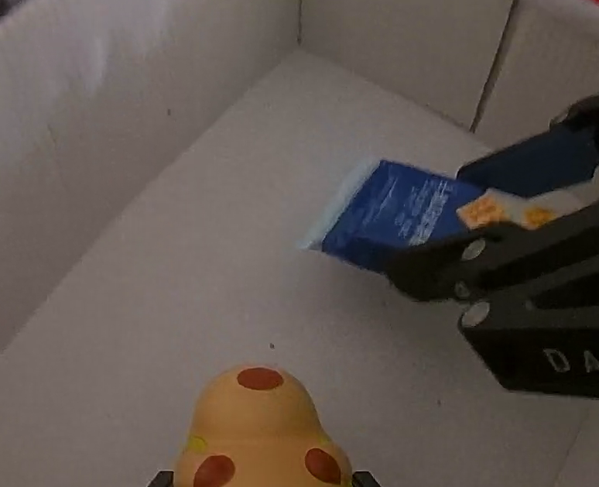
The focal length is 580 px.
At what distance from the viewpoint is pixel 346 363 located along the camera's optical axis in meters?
0.206

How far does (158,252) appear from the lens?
0.747ft

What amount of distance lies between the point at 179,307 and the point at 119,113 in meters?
0.077

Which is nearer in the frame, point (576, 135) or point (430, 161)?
point (576, 135)

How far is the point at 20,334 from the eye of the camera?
204 mm

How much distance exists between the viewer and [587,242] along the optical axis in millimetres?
98

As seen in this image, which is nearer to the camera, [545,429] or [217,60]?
[545,429]

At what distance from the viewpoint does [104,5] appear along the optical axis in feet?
0.544

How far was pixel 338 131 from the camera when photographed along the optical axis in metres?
0.266

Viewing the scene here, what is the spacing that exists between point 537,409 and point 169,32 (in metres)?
0.194

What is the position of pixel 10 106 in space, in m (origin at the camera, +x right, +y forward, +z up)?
(-0.084, 0.153, 0.044)

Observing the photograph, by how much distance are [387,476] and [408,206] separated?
3.57 inches

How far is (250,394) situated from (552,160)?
112mm

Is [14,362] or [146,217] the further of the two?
[146,217]

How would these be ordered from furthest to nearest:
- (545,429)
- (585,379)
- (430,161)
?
1. (430,161)
2. (545,429)
3. (585,379)

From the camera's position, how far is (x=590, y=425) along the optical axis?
18.7cm

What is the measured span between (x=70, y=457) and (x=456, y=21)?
0.706 feet

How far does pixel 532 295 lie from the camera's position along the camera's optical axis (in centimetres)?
9.8

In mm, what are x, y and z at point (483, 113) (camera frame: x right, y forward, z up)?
(77, 233, 57)

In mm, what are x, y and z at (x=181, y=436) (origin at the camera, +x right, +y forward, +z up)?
(-41, 190, -66)

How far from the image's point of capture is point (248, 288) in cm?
22.1

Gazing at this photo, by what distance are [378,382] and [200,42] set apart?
147 millimetres

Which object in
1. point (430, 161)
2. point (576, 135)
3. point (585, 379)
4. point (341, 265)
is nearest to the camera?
point (585, 379)
